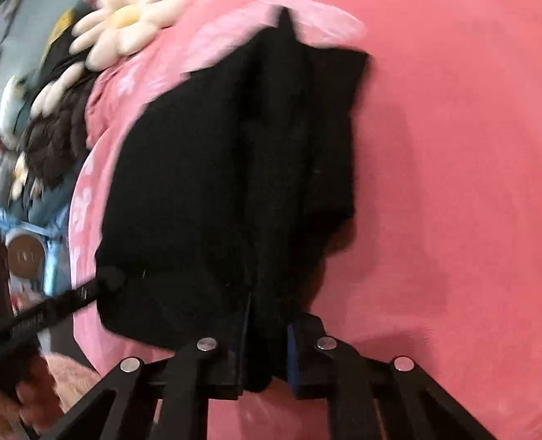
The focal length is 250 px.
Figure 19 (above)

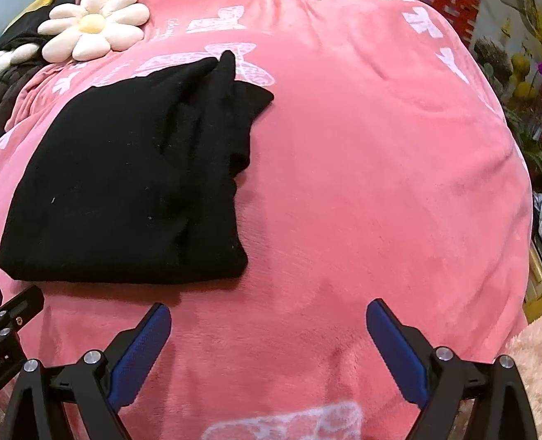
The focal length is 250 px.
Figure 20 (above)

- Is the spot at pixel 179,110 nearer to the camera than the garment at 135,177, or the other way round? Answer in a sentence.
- The garment at 135,177 is closest.
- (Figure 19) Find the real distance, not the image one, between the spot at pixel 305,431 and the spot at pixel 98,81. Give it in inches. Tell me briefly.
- About 40.5 in apart.
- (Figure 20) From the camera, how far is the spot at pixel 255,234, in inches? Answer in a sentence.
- It's 6.6 in away.
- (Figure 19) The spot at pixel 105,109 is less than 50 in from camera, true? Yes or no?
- yes
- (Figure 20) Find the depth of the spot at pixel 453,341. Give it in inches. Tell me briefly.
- 5.3 in or so.
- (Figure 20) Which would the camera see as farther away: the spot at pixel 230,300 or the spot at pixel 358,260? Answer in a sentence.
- It would be the spot at pixel 358,260.
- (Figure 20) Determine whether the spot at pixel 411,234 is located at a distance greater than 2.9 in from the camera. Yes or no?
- yes
